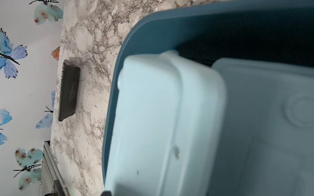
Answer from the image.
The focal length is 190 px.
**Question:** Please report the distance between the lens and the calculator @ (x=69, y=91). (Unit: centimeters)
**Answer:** 40.3 cm

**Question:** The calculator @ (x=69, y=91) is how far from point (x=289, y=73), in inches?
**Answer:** 16.0 in

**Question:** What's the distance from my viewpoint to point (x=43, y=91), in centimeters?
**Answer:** 63.0 cm

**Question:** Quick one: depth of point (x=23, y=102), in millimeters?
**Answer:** 597 mm

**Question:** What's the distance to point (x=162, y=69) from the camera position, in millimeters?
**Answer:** 76 mm

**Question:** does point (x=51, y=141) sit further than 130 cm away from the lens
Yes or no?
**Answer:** No

